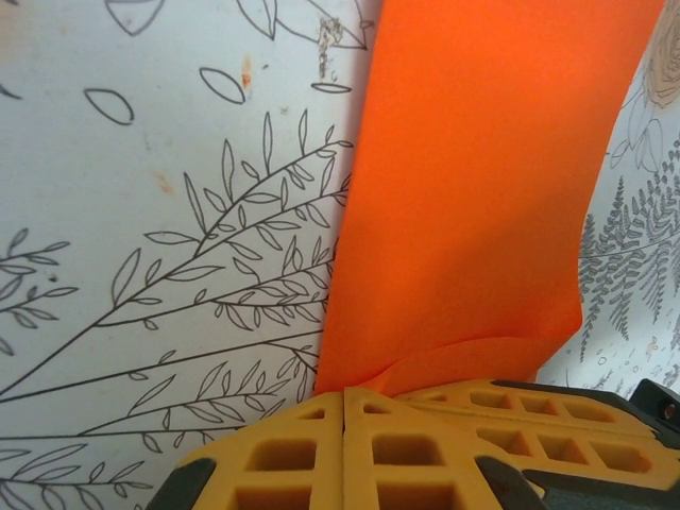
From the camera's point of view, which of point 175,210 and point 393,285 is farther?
point 393,285

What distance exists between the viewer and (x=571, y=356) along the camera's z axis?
166 mm

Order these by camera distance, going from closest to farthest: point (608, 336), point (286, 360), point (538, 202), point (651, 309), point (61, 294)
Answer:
point (61, 294) < point (286, 360) < point (538, 202) < point (608, 336) < point (651, 309)

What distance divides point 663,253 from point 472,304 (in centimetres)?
13.3

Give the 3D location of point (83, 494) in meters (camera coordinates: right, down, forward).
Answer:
(-0.043, 0.041, 0.070)

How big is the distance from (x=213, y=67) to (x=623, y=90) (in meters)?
0.121

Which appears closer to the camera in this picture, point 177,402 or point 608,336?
point 177,402

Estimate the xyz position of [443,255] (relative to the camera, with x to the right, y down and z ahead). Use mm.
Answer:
(26, 0, 102)

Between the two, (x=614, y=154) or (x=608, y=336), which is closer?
(x=614, y=154)

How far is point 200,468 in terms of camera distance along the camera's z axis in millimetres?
61

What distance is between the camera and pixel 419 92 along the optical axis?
8.2 centimetres

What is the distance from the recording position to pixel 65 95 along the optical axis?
5.2 cm

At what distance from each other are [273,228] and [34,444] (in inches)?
1.96

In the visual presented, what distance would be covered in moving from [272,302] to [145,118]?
0.038 meters

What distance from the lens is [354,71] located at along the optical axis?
0.073m

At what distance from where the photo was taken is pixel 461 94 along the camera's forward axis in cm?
8.7

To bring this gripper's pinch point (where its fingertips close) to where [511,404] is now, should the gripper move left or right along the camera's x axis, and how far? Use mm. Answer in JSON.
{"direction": "right", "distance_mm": 44}

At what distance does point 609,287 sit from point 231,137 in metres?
0.164

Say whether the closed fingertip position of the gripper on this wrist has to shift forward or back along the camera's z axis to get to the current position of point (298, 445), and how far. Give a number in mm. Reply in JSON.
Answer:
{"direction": "back", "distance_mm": 22}

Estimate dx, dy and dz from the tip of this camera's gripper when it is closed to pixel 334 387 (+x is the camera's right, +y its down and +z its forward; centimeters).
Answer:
(-0.2, -0.5, 0.1)

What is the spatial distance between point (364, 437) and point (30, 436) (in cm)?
5.2

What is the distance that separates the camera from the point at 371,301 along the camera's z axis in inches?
3.63

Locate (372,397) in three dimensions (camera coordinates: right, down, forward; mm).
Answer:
(8, 29, 85)

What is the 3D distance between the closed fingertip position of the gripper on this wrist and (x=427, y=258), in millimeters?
40

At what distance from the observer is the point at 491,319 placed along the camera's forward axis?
0.122 metres

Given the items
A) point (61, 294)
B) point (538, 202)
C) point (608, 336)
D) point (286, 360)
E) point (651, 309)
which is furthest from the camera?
point (651, 309)

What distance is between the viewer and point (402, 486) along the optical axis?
0.058 metres
